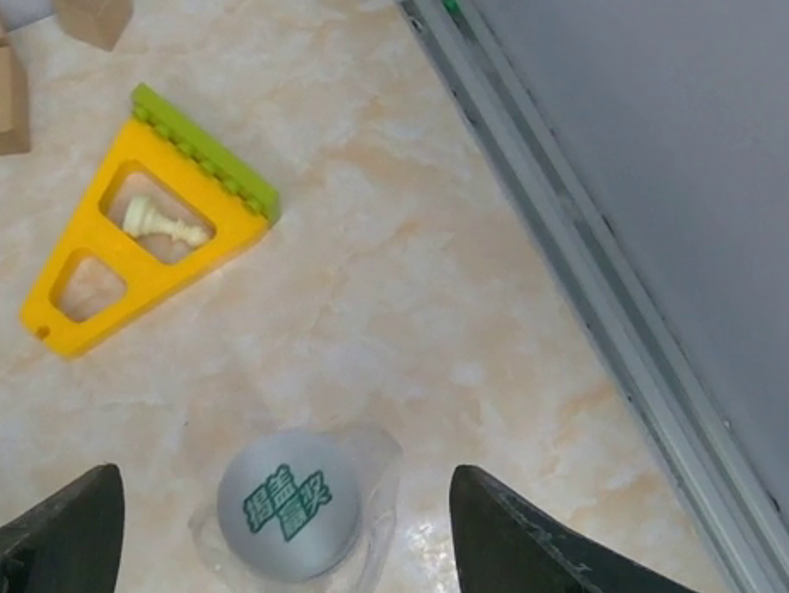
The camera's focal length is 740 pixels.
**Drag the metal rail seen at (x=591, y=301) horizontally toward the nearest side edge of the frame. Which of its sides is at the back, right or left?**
left

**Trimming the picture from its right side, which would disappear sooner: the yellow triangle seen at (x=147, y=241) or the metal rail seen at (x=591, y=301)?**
the metal rail

